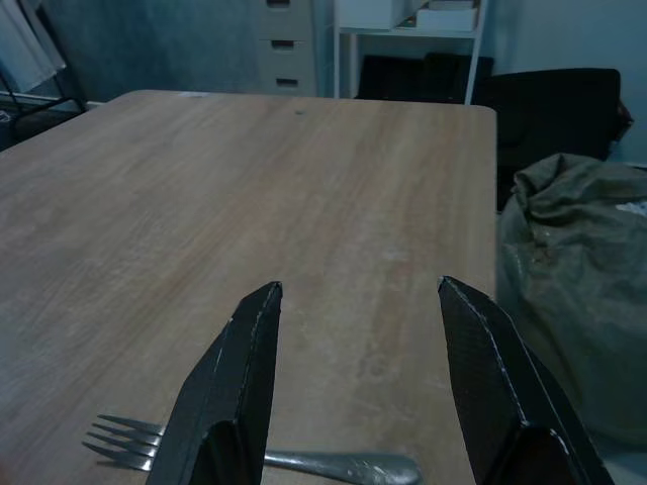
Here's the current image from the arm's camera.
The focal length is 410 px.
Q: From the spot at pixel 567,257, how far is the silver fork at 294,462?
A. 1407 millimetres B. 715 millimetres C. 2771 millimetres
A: B
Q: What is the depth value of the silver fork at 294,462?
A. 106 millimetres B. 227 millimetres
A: B
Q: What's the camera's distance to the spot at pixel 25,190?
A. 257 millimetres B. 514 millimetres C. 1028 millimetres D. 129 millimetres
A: B
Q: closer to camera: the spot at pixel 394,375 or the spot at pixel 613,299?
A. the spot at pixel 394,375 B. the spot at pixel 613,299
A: A
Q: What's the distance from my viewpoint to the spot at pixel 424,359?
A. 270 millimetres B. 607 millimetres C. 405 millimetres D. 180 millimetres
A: A
